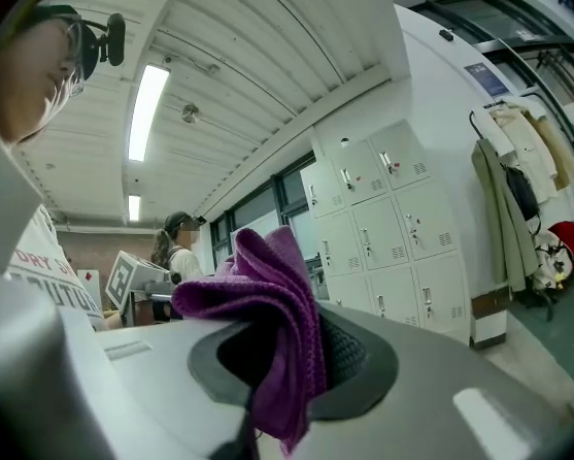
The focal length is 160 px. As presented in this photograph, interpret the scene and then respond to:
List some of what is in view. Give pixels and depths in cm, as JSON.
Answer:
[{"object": "cloth", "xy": [300, 326], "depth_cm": 8.5}, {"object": "lockers", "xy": [391, 227], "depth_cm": 86.6}]

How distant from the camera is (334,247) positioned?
1115 millimetres

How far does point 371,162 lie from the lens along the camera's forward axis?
93.7 cm

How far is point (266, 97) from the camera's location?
4.930ft

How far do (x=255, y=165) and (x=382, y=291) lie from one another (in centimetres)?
243.7

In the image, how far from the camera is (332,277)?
1.120 meters

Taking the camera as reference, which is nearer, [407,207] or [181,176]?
[407,207]

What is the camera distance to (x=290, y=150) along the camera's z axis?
2.140 meters

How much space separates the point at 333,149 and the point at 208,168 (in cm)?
214.0

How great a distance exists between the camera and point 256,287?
0.270ft

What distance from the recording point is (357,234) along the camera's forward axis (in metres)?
1.009

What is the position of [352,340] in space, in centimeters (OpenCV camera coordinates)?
(3.0, 5.2, 6.0)

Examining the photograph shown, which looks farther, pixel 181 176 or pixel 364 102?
pixel 181 176

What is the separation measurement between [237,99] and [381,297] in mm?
2363

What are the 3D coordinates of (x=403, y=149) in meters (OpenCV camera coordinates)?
(0.756, -0.533, 0.792)

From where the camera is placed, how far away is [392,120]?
1169 mm

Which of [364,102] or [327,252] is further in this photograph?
[364,102]

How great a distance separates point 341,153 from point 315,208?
48.3cm
